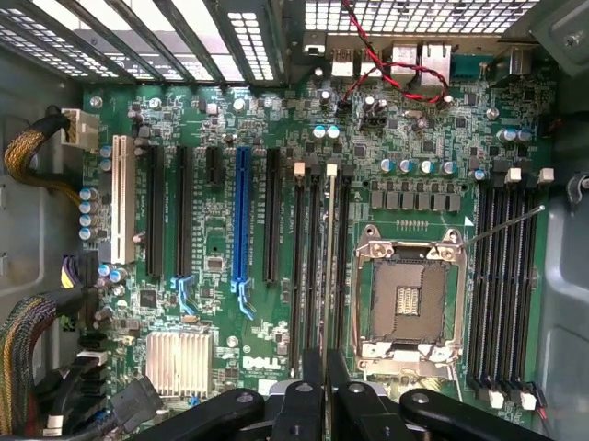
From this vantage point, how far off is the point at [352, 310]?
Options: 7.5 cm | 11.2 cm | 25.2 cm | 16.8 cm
25.2 cm

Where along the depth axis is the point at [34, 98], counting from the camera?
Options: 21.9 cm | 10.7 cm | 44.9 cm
21.9 cm

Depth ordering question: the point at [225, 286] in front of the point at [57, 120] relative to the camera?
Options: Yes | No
No

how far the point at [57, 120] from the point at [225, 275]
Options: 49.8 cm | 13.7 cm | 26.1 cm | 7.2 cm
13.7 cm

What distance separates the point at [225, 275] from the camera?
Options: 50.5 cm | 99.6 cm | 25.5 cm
25.5 cm

